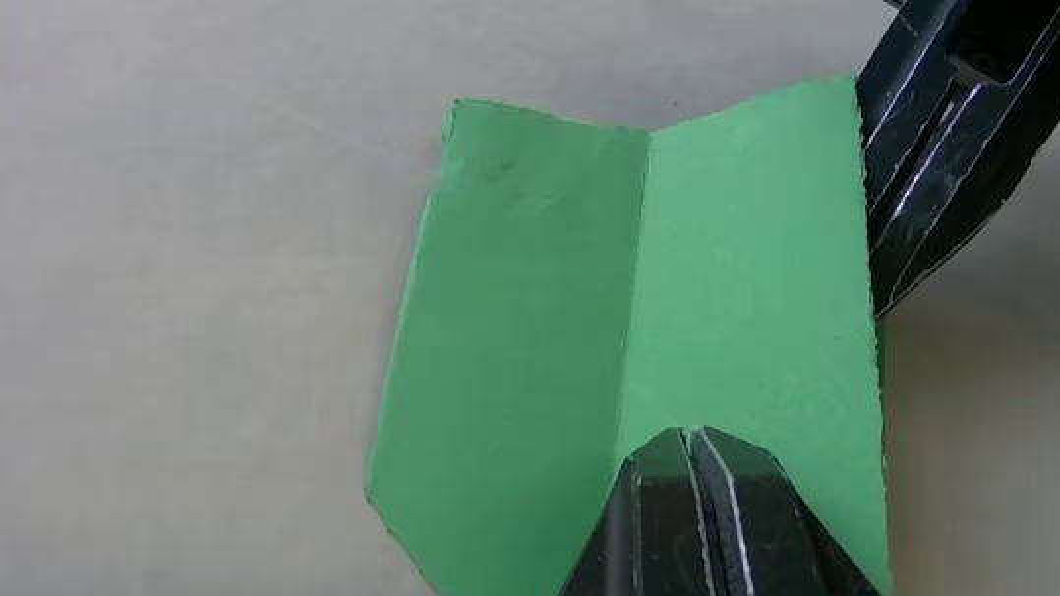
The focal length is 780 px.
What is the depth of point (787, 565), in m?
0.066
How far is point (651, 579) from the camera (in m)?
0.065
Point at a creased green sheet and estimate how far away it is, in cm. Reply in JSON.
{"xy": [618, 286], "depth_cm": 12.2}
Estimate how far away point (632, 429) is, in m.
0.109
